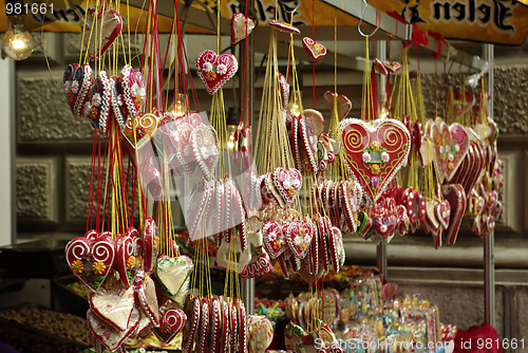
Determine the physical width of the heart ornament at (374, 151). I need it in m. 0.16 meters
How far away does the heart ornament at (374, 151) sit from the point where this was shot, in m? 2.52 meters
